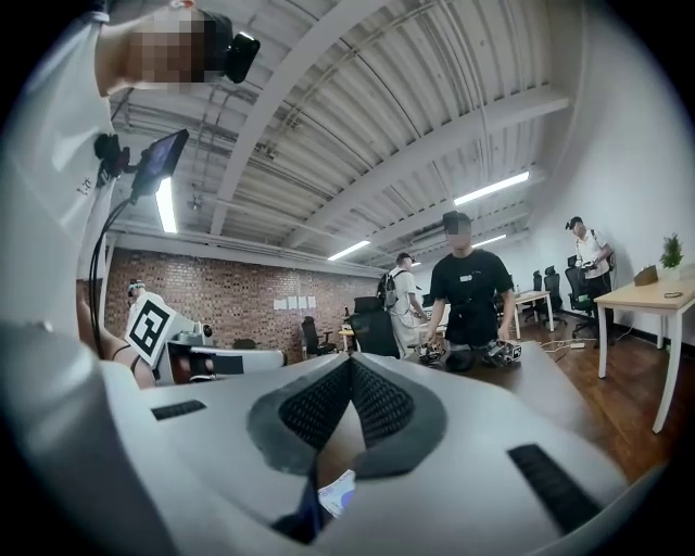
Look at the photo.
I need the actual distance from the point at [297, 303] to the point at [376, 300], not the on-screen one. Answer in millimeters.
2691

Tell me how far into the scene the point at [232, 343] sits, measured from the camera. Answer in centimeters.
262.1

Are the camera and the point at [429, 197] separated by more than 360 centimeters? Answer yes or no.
No.

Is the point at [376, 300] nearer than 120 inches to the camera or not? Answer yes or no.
Yes.

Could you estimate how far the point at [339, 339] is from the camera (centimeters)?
457.6

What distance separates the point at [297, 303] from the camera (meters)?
3.890

